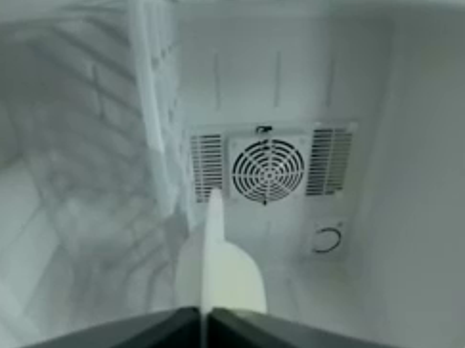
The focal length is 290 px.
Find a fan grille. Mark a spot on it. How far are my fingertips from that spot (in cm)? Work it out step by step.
Where the fingertips would meet: pixel (225, 298), depth ≈ 11.0 cm
Fan grille: pixel (268, 169), depth ≈ 30.9 cm
Ahead = object depth − fingertip depth = 30.9 − 11.0 = 19.9 cm
Right of the fingertips ≈ 6.1 cm
Down from the fingertips ≈ -4.9 cm
Total distance = √(ahead² + right² + down²) = √(19.9² + 6.1² + (-4.9)²) = 21.4 cm
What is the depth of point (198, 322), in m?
0.102
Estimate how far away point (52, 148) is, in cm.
29.6
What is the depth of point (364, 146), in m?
0.307
